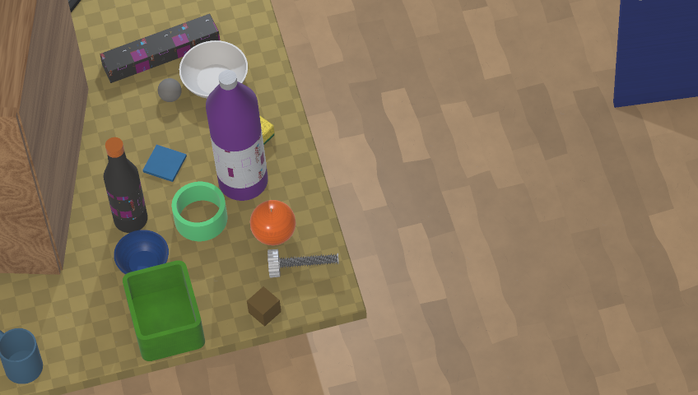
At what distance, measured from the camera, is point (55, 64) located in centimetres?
425.7

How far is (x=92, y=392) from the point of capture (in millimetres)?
4982

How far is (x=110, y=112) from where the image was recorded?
454.5 centimetres

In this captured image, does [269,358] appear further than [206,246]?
Yes

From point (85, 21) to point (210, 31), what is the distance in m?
0.246

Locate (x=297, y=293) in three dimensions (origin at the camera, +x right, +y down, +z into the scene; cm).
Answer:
(-8.8, 16.4, 432.2)

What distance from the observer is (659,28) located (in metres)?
5.070

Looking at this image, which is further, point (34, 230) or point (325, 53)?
point (325, 53)

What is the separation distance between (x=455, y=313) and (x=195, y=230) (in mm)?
849

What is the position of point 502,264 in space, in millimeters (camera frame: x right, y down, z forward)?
(309, 135, 5097)

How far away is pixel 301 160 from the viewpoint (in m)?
4.469

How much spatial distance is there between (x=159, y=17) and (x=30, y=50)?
0.636 meters

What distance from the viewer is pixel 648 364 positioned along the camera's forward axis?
4.957m

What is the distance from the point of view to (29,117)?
4047 mm

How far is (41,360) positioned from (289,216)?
0.486m

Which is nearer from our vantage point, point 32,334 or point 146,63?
point 32,334

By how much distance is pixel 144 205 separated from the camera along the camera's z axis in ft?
14.363
